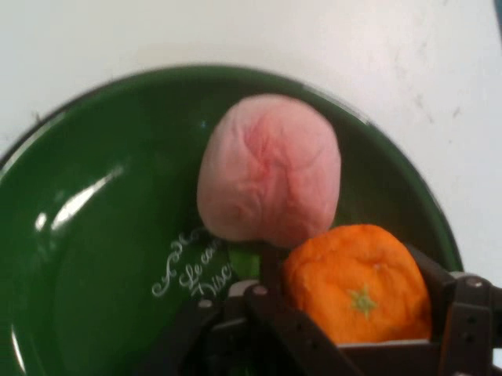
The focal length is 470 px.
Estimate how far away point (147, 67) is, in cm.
28.4
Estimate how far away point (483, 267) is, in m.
0.253
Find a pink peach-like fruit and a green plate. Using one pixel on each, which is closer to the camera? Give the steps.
Pink peach-like fruit: at (268, 168), depth ~ 19.5 cm
Green plate: at (94, 258), depth ~ 22.9 cm
Compare the depths: 19.5 < 22.9
Closer to the camera: pink peach-like fruit
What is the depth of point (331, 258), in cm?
15.8
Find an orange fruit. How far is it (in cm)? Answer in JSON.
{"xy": [357, 287], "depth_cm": 14.8}
